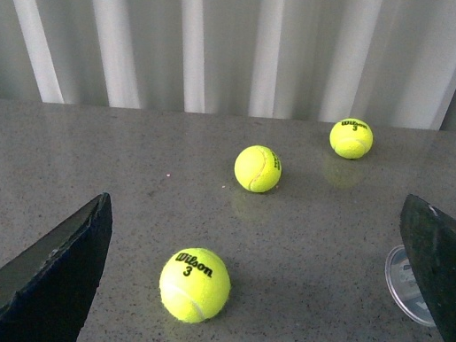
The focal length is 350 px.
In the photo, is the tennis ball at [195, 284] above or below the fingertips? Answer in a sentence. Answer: In the photo, the tennis ball at [195, 284] is below the fingertips.
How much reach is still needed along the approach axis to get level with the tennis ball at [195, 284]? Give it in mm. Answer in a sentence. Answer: Ignoring sideways offset, the tennis ball at [195, 284] is ahead of the fingertips along the tool axis by 132 mm.
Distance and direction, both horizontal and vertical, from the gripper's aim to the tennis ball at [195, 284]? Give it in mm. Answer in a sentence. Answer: The in-plane displacement between the gripper axis and the tennis ball at [195, 284] amounts to 32 mm to the left and 209 mm down.
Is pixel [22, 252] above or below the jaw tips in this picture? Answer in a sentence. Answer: Pixel [22, 252] appears below the jaw tips in the picture.
